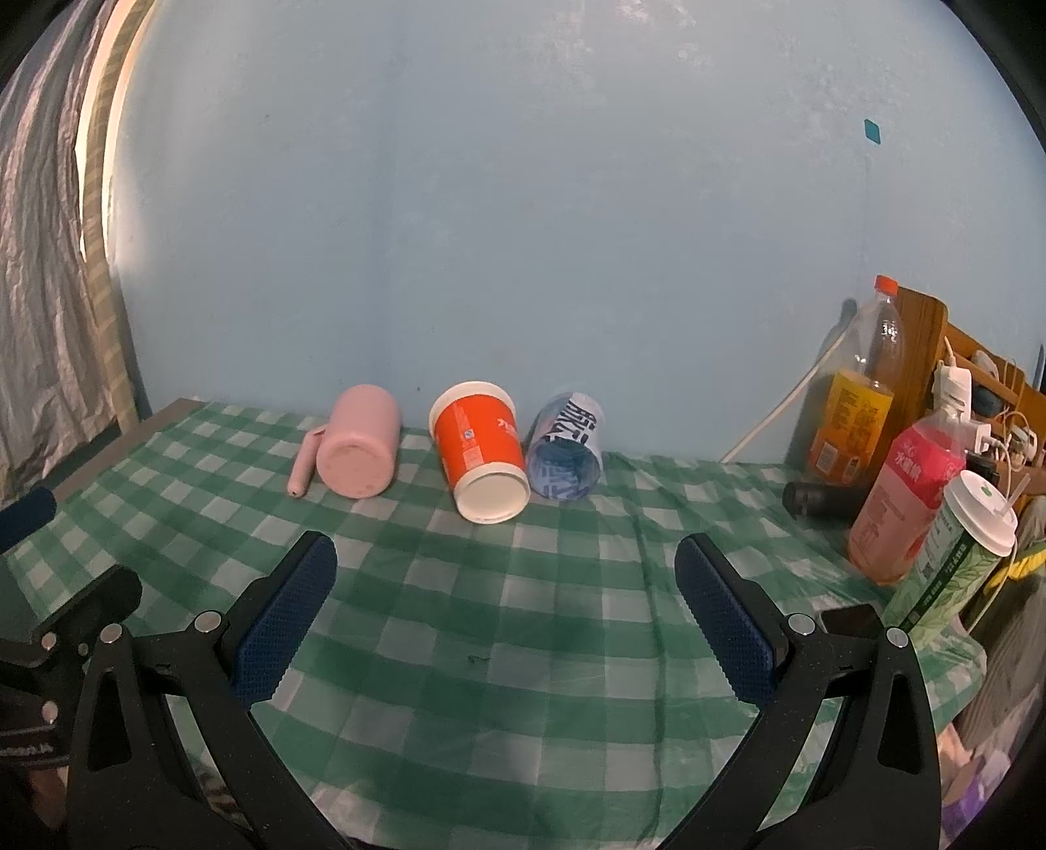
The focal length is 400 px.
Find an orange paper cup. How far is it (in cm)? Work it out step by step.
Pixel: (474, 417)
Endpoints: (441, 459), (520, 445)
Span in pixels = √((520 - 441)² + (459 - 445)²) = 80 px
Actual span ≈ 6.7 cm
Depth = focal length · actual span / span in pixels = 400 · 6.7 / 80 = 33.5 cm
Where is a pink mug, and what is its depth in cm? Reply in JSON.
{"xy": [350, 450], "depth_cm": 31.8}
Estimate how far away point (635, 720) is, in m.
0.175
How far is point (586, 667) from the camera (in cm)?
21.1
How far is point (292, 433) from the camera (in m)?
0.435
